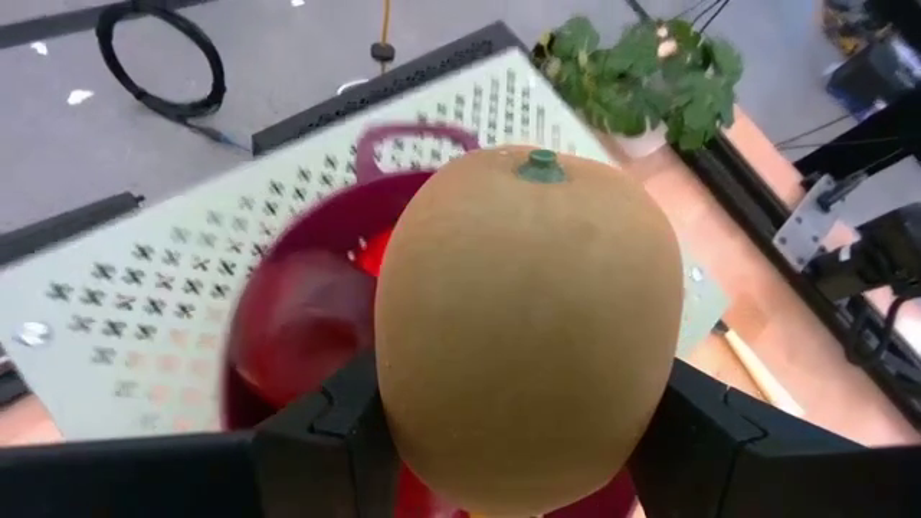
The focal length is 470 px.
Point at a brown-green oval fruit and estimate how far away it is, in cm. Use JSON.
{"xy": [528, 301], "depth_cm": 6.3}
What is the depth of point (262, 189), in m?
0.228
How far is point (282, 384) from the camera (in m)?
0.121
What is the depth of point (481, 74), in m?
0.308
